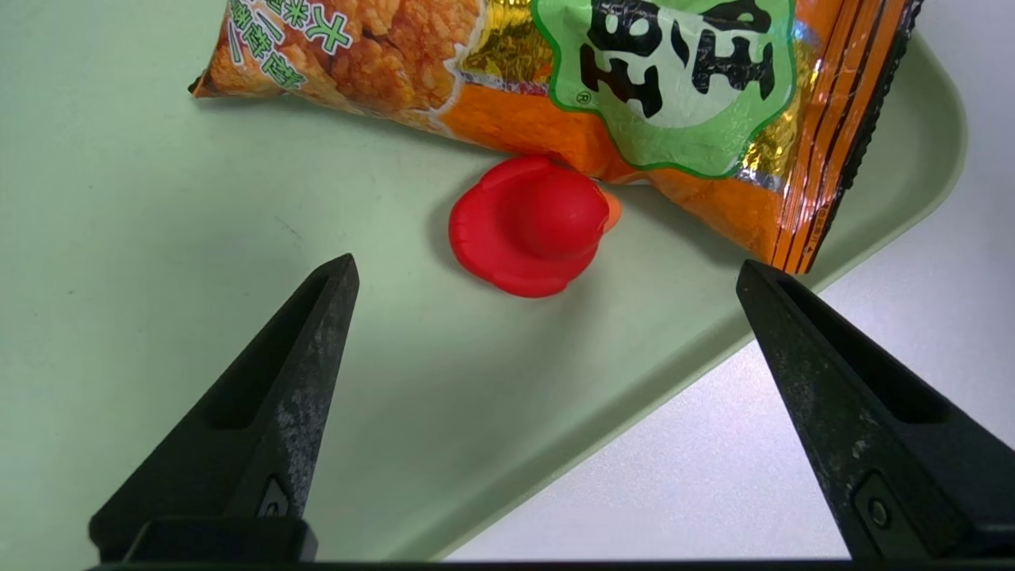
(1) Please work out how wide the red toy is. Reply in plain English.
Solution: The red toy has a width of 4.5 cm.
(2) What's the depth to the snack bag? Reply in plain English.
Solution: Judging by eye, the snack bag is 15.1 cm from the camera.
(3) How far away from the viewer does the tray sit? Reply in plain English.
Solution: Measured from the camera, the tray is 18.1 cm away.
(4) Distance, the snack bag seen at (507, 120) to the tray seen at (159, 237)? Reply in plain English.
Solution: The real-world distance between the snack bag and the tray is approximately 13.1 cm.
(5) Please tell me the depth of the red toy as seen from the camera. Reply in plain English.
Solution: The distance from the camera to the red toy comes out to 15.4 cm.
